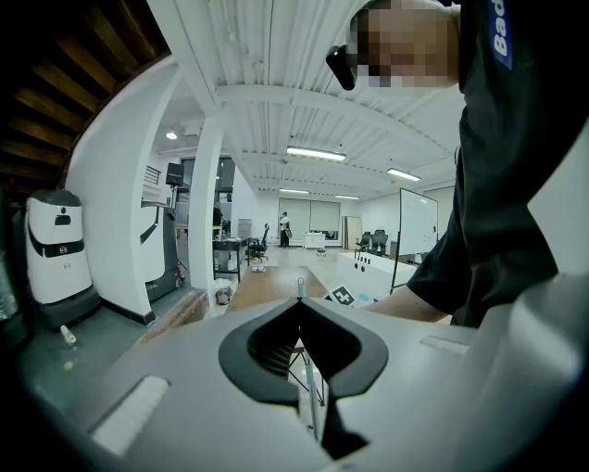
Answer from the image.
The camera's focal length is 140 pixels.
The distance between the lens and the spot at pixel (269, 122) is 1.91 m.
The photo places the spot at pixel (371, 121) at a depth of 1.38 m.
The depth of the spot at pixel (264, 190) minus the depth of the spot at pixel (290, 114) comes out to 3.37 m.
Of the spot at pixel (230, 143) and the spot at pixel (210, 159), the more distant from the viewpoint is the spot at pixel (230, 143).
The camera's distance to the spot at pixel (302, 267) comes out to 1.37 m.
The vector from the spot at pixel (230, 143) to the spot at pixel (210, 159) has a length of 0.99 m.
The segment joining the spot at pixel (290, 114) and the spot at pixel (264, 190) has a length of 3.53 m.
